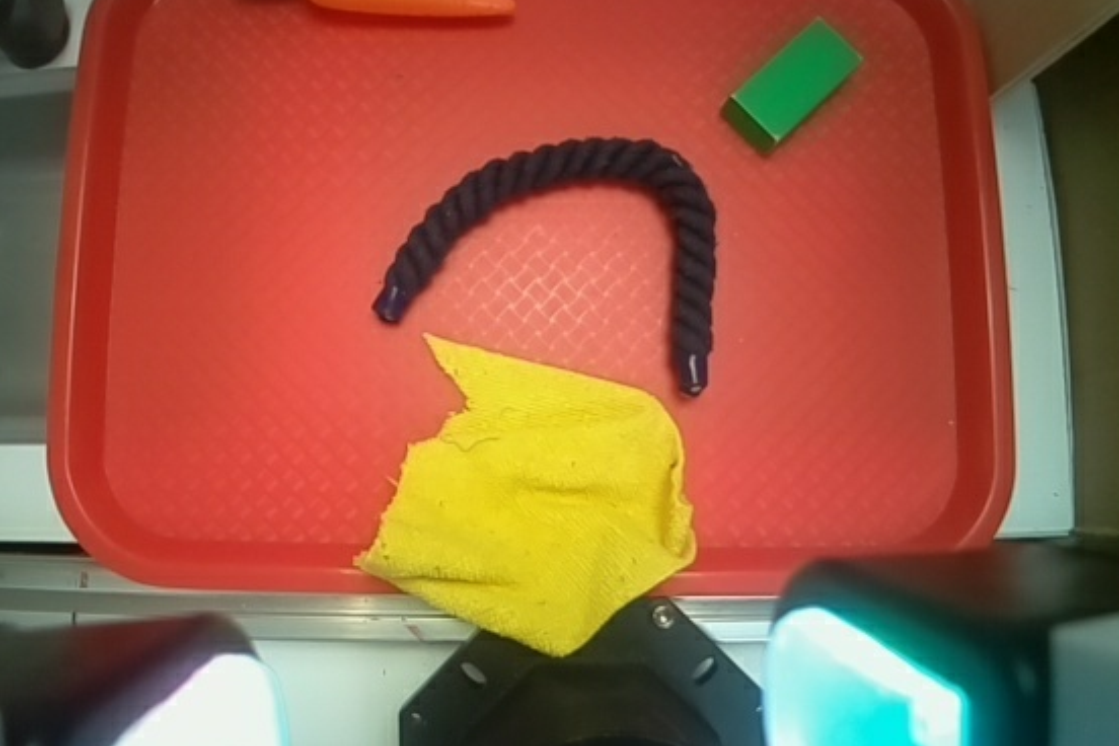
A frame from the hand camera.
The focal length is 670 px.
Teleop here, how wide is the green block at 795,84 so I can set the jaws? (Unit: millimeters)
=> ~30 millimeters
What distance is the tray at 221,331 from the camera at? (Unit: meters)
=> ~0.283 meters
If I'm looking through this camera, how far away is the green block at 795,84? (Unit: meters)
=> ~0.287 meters
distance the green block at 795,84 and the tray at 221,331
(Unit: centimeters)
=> ~27.3 centimeters
